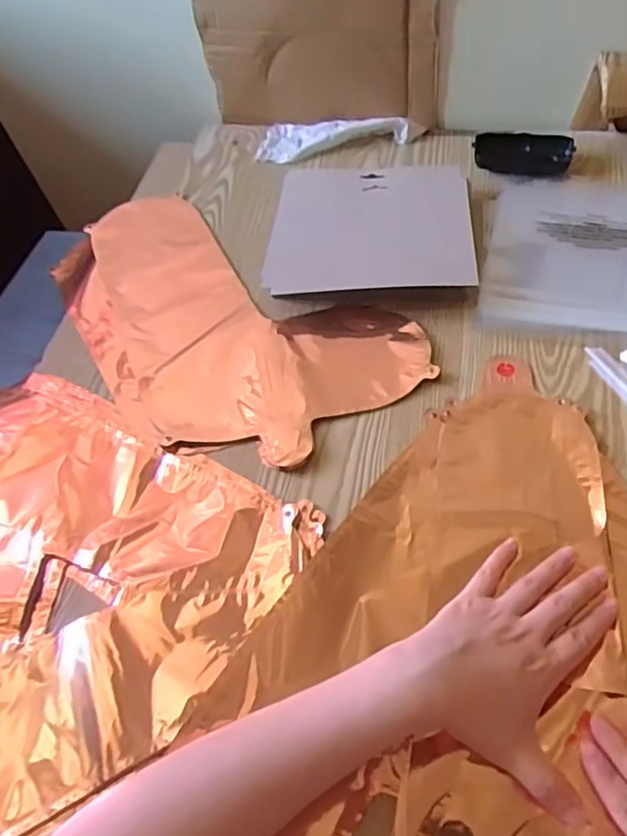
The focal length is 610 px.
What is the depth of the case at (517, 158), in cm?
69.2
